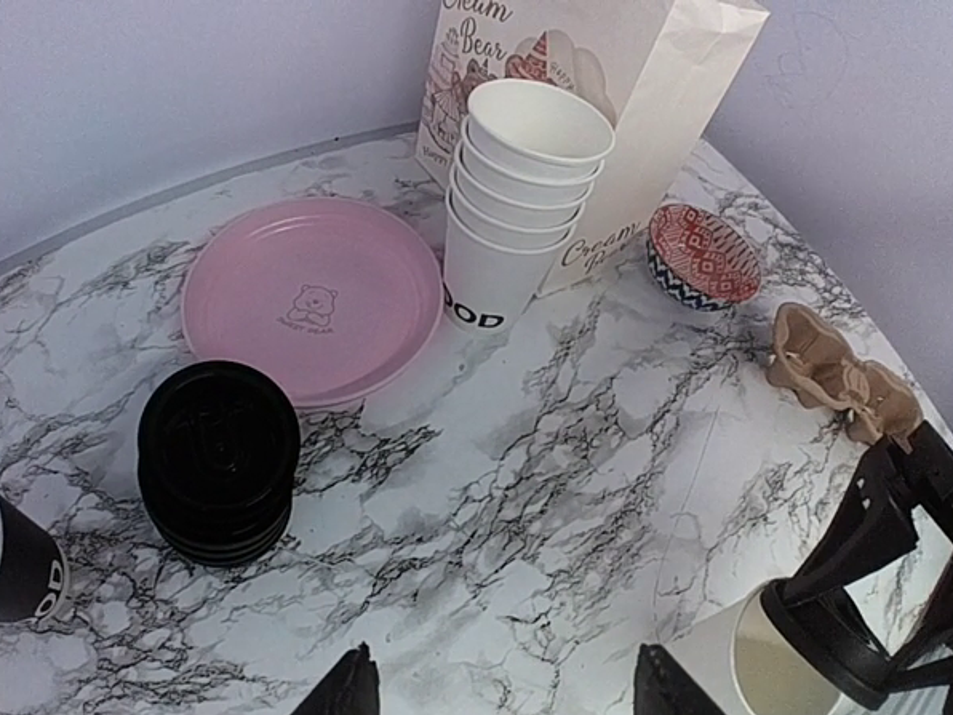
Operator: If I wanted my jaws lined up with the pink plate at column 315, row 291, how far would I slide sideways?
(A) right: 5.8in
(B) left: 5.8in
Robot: (B) left: 5.8in
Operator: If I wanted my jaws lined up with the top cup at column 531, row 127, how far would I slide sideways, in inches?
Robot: right: 0.7in
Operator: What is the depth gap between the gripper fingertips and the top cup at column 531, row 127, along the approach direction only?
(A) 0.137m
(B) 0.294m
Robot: (B) 0.294m
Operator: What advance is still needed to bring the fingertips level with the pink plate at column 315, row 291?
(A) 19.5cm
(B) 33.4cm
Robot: (B) 33.4cm
